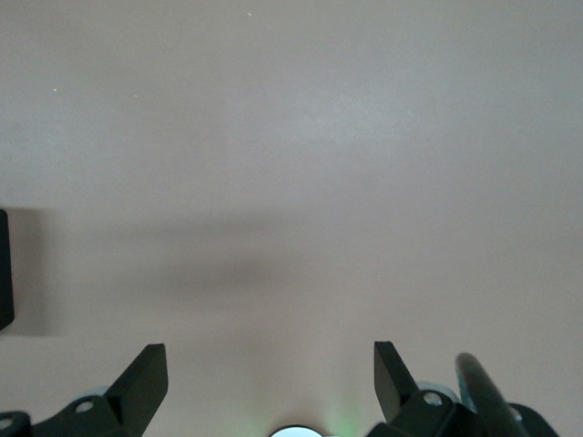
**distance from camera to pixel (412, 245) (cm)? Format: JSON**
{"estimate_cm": 65.6}

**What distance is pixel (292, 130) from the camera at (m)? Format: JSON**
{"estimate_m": 0.621}

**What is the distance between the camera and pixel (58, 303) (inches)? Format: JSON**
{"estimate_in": 26.6}

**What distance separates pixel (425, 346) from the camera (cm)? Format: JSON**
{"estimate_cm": 68.9}

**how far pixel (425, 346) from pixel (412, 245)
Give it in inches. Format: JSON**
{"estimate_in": 8.2}

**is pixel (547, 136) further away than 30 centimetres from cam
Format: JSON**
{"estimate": true}

